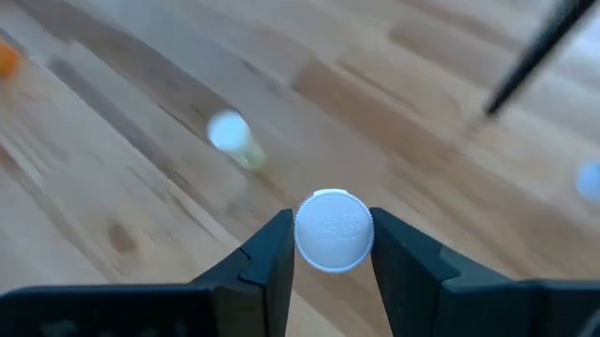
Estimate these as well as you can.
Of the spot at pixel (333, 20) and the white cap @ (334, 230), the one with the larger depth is the spot at pixel (333, 20).
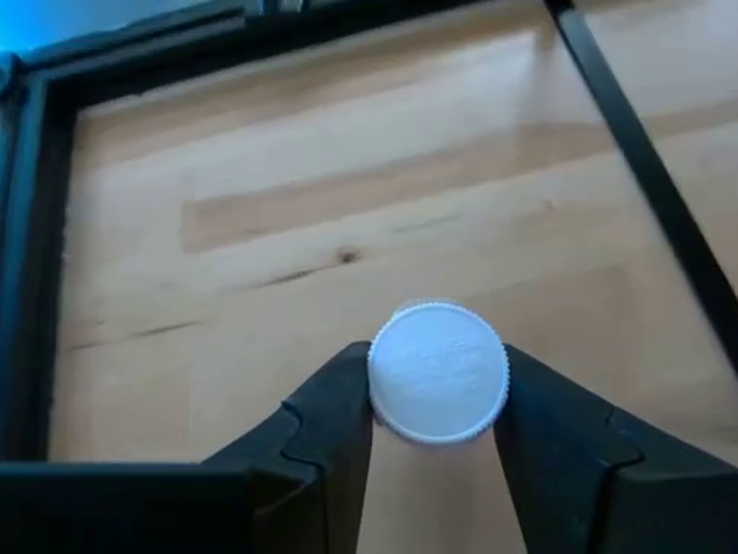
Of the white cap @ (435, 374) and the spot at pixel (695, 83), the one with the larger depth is the spot at pixel (695, 83).
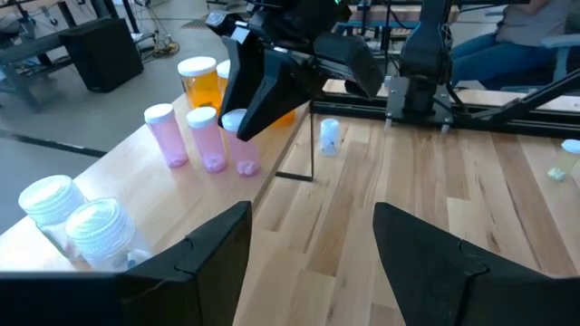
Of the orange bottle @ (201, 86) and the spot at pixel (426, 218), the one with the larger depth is the spot at pixel (426, 218).
